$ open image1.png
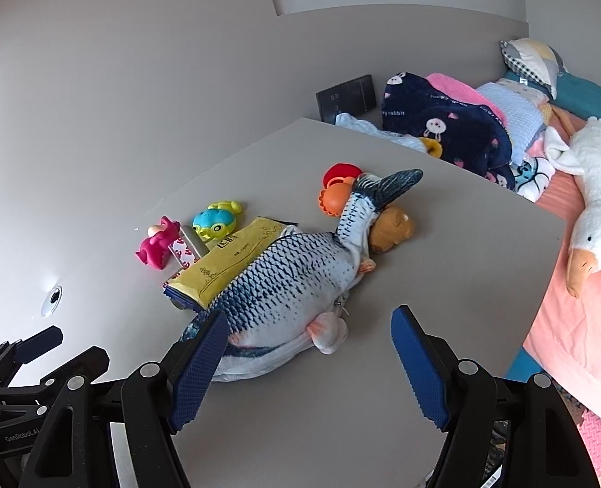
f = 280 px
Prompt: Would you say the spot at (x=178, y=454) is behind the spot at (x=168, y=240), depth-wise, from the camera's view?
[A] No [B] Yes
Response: A

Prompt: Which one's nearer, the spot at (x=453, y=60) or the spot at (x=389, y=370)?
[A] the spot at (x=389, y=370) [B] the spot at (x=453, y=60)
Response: A

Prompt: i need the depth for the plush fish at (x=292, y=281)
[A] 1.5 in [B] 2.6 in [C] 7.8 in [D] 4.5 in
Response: C

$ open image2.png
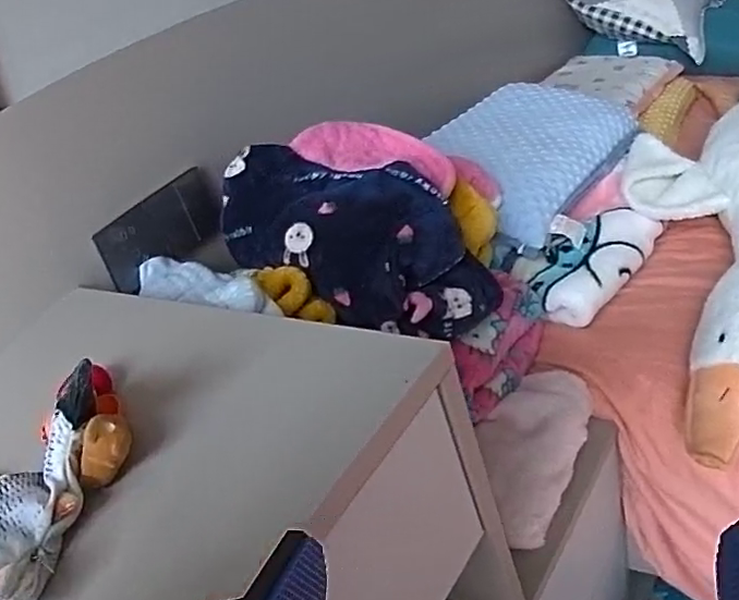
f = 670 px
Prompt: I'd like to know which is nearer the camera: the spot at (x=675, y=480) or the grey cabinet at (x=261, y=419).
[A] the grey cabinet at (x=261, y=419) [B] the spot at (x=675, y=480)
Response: A

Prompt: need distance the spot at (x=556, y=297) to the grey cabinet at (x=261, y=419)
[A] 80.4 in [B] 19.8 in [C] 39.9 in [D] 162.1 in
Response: B

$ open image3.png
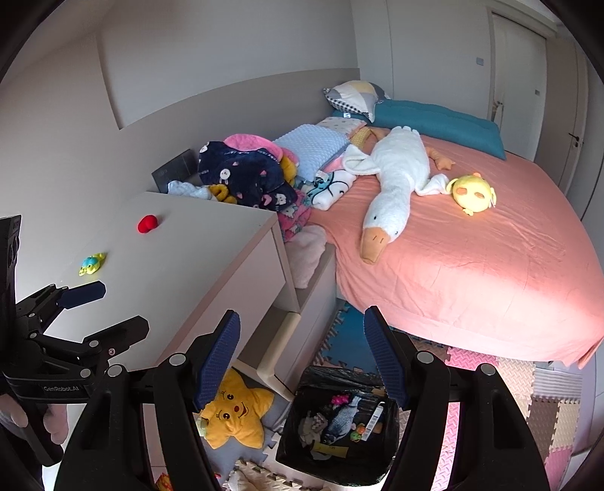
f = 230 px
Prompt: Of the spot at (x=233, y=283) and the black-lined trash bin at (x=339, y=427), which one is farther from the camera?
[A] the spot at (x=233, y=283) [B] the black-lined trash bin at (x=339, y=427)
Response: B

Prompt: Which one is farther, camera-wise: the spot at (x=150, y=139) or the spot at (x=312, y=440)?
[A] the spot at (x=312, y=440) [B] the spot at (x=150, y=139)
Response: A

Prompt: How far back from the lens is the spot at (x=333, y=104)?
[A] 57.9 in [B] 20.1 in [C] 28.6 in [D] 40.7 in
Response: A

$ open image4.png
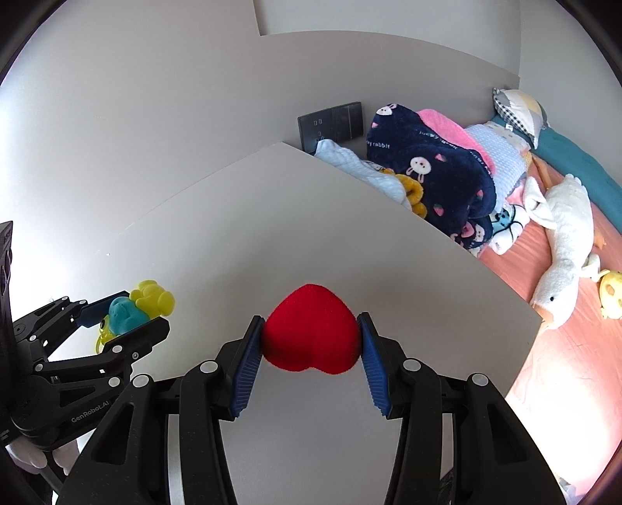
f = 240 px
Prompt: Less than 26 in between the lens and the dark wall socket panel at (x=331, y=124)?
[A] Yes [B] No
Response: A

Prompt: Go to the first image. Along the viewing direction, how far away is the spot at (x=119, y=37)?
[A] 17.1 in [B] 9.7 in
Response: B

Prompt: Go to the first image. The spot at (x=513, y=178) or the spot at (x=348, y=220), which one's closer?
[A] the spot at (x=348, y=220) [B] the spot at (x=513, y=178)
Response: A

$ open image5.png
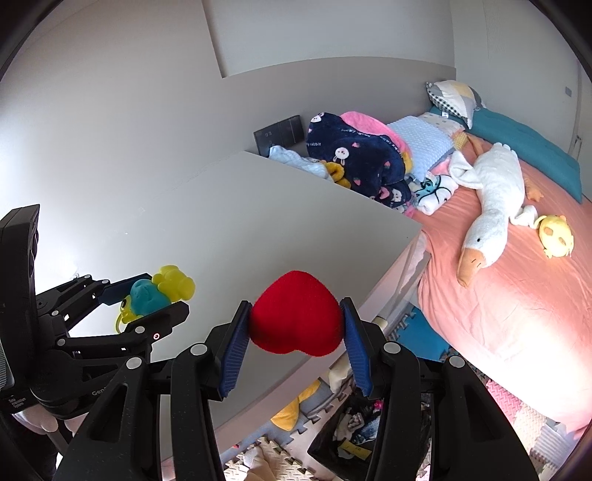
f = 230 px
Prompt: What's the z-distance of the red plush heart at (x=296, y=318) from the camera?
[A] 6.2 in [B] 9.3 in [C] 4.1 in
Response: C

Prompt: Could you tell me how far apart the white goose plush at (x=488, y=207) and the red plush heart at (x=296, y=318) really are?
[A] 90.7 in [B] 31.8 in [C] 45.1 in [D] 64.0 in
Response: B

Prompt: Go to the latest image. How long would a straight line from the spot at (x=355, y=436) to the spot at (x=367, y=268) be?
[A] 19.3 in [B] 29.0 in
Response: B

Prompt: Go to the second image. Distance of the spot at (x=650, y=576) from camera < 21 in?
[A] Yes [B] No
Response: B

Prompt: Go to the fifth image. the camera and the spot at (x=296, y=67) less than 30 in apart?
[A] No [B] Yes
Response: B

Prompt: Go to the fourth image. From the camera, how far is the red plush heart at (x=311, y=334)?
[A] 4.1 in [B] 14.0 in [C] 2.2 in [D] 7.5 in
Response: A

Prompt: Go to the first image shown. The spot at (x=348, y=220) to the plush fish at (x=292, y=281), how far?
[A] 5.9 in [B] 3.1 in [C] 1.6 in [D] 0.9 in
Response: B

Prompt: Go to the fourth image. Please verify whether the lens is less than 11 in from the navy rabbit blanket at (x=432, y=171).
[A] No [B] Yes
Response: A

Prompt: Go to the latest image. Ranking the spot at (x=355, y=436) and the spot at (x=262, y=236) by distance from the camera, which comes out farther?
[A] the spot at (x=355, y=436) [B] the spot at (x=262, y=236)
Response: A

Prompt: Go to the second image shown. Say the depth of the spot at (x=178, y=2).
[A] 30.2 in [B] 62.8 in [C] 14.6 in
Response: A

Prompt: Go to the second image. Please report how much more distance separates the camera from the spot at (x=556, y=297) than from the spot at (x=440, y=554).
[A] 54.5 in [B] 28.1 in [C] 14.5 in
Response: C

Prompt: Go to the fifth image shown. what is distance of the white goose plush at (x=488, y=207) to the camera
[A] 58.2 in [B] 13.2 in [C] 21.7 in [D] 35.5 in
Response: C

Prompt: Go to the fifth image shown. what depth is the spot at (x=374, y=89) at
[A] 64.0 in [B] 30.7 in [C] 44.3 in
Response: B

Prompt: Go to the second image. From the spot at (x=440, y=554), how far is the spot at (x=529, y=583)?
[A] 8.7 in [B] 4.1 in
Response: A

